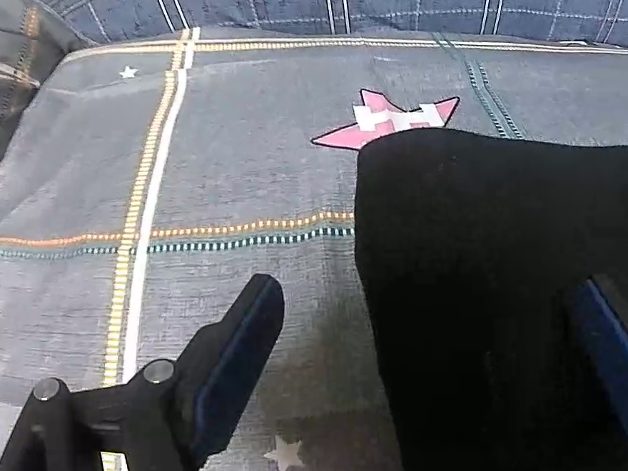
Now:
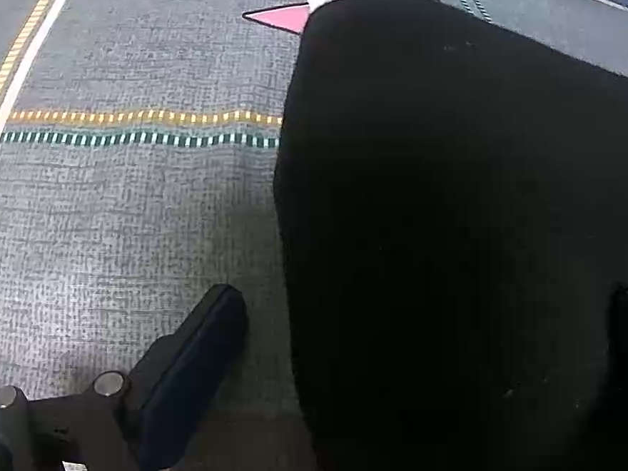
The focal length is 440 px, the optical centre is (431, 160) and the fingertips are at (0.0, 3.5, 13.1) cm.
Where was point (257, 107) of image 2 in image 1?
[335, 208]
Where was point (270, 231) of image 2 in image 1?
[355, 289]
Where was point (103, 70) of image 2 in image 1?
[216, 195]
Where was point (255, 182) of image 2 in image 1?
[341, 259]
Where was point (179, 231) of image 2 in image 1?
[293, 297]
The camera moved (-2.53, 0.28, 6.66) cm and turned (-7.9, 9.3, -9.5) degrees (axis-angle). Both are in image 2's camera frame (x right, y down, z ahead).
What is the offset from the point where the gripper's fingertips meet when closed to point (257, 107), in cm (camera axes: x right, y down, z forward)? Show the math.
In image 1: (335, 208)
Lens distortion: too large to triangulate
Estimated depth ≈ 15.1 cm
Right of the camera ≈ -6.3 cm
Down from the camera ≈ -1.9 cm
Offset = (right, down, depth) − fingertips = (-6.3, -1.9, 15.1) − (0.0, 3.5, 13.1) = (-6.3, -5.4, 2.0) cm
Between the fingers? no
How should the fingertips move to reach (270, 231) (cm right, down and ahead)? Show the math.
In image 1: (355, 289)
Lens distortion: too large to triangulate
Estimated depth ≈ 12.8 cm
Right of the camera ≈ -5.0 cm
Down from the camera ≈ 2.2 cm
Offset = (right, down, depth) − fingertips = (-5.0, 2.2, 12.8) − (0.0, 3.5, 13.1) = (-5.0, -1.3, -0.3) cm
Between the fingers? maybe
